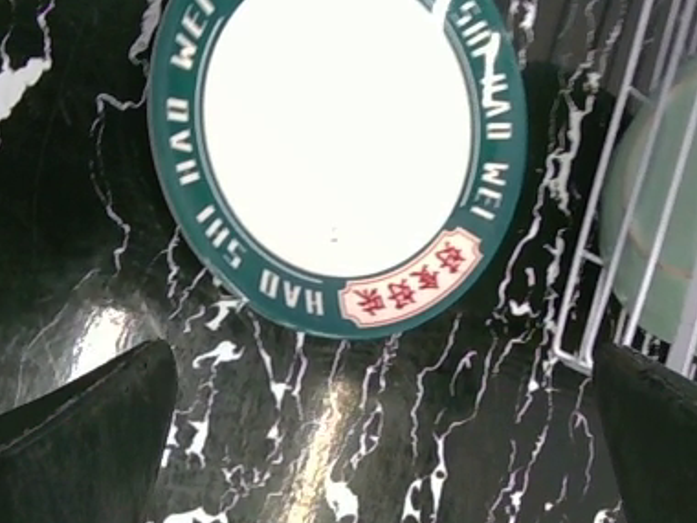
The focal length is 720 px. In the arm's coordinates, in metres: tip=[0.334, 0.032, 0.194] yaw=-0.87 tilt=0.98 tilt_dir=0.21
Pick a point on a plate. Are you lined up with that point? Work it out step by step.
Plate: pixel (336, 112)
Spot straight below the gripper: (138, 295)
Gap right in the image: about 0.090 m
Gap up in the image: about 0.084 m
Image right, in the arm's axes = (cos(yaw), sin(yaw)) = (cos(-0.87), sin(-0.87)) = (0.645, -0.764)
Image up, in the arm's axes = (-sin(yaw), cos(yaw)) = (0.764, 0.645)
Move = gap right * image right + gap up * image up = 0.090 * (0.645, -0.764) + 0.084 * (0.764, 0.645) = (0.122, -0.015) m
Target = tip + move = (0.334, 0.032) + (0.122, -0.015) = (0.456, 0.017) m
Length of the move = sqrt(0.122^2 + (-0.015)^2) = 0.123 m
Lined up (within 0.02 m)? 0.123 >= 0.02, so no
